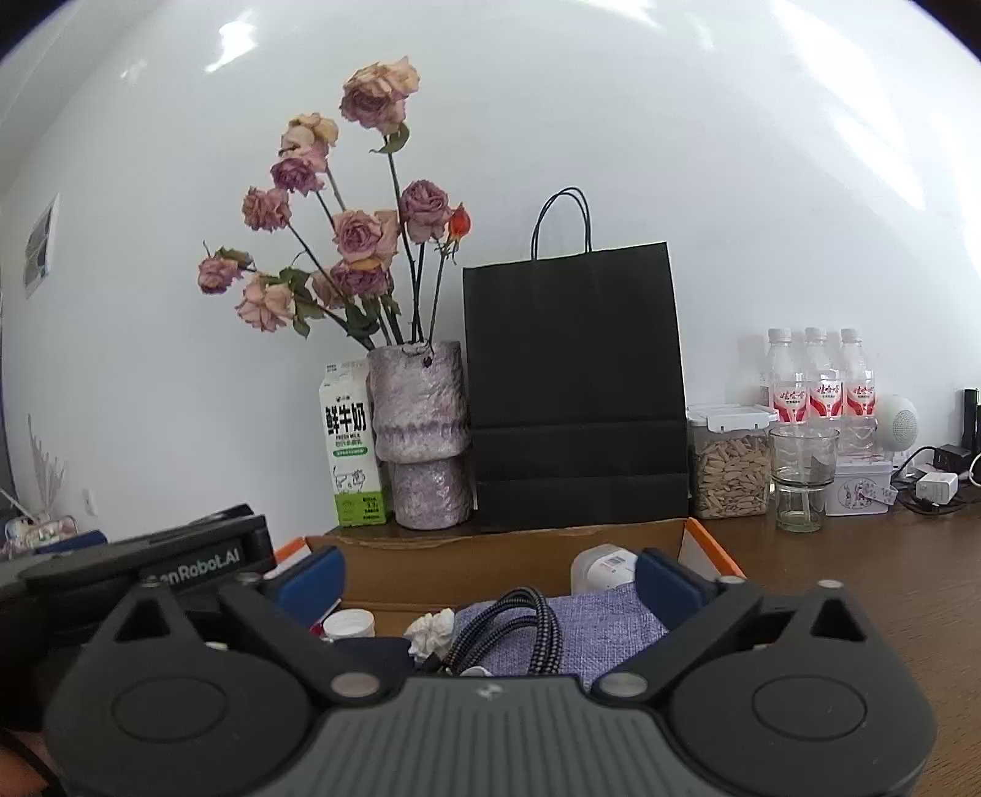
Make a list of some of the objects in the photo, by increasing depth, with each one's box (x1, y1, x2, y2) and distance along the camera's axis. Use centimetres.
purple fabric cloth: [454, 584, 668, 689], 20.8 cm
pink dried rose: [340, 56, 419, 135], 32.2 cm
brown cardboard box: [307, 519, 742, 635], 36.3 cm
pink dried rose: [270, 145, 327, 196], 39.6 cm
clear drinking glass: [768, 424, 839, 532], 41.9 cm
pink dried rose: [333, 210, 399, 269], 43.8 cm
pink dried rose: [400, 180, 451, 244], 44.9 cm
pink dried rose: [330, 258, 391, 298], 46.9 cm
white plastic bottle: [839, 328, 876, 454], 47.1 cm
pink dried rose: [236, 273, 295, 332], 47.4 cm
pink dried rose: [242, 186, 291, 232], 47.7 cm
clear plastic food container: [687, 405, 778, 519], 47.8 cm
white plastic bottle: [805, 327, 844, 429], 48.2 cm
white plastic bottle: [762, 328, 808, 423], 49.9 cm
pink dried rose: [197, 255, 242, 295], 51.2 cm
black paper bag: [464, 189, 687, 530], 51.6 cm
purple ceramic vase: [368, 341, 472, 530], 55.6 cm
pink dried rose: [311, 271, 344, 309], 57.4 cm
milk carton: [319, 360, 386, 527], 62.4 cm

